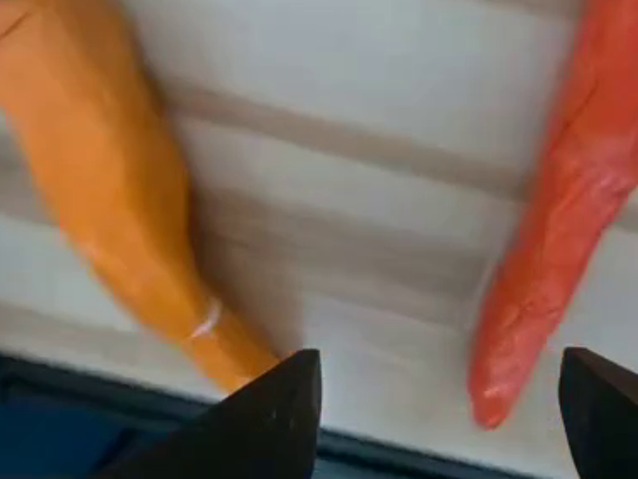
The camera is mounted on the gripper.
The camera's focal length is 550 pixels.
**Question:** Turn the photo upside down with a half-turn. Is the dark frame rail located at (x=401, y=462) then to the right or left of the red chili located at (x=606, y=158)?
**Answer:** Right.

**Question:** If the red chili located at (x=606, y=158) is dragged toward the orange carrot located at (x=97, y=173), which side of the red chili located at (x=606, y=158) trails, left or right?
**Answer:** Right.

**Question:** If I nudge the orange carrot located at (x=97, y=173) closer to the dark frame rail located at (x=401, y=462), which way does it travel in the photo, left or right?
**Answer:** Right.

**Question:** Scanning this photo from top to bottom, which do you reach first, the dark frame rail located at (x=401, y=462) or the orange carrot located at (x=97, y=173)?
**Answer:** The orange carrot.

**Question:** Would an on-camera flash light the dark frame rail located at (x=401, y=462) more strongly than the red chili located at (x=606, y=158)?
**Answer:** No.

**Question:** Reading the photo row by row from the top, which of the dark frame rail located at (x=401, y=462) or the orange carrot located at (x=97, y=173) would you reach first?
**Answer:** The orange carrot.

